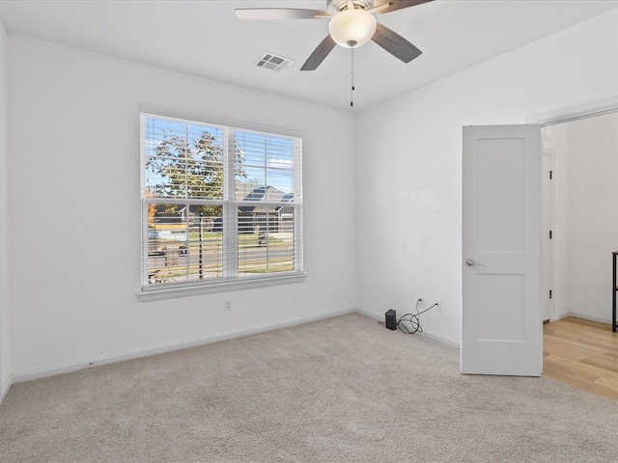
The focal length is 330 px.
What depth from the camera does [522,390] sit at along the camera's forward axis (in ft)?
8.46

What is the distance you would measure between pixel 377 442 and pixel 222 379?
4.56ft

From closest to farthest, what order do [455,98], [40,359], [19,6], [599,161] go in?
[19,6], [40,359], [455,98], [599,161]

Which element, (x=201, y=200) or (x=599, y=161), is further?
(x=599, y=161)

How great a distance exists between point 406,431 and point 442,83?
3354mm

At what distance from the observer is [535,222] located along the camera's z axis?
9.20 ft

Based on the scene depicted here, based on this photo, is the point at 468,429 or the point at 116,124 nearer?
the point at 468,429

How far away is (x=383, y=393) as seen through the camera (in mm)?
2562

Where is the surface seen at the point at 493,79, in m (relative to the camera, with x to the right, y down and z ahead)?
(1.76, -1.45, 3.17)

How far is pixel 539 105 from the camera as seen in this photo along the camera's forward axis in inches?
113

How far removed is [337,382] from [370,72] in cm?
299

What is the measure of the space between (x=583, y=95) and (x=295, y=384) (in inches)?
128

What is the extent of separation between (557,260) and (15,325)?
5.96 meters

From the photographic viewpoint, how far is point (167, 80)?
3367mm

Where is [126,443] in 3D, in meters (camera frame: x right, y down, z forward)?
(-1.10, 1.28, 2.01)

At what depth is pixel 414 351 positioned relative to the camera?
3.36m

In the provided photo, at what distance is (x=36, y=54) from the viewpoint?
2781mm

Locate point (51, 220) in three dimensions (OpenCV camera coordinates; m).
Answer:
(-2.22, -0.10, 2.86)

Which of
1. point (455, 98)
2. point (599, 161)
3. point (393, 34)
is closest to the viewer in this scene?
point (393, 34)

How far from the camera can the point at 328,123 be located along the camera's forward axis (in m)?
4.51

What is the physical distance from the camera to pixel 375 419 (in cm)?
223

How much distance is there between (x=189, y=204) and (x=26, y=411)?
208cm

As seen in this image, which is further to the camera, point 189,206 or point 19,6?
point 189,206
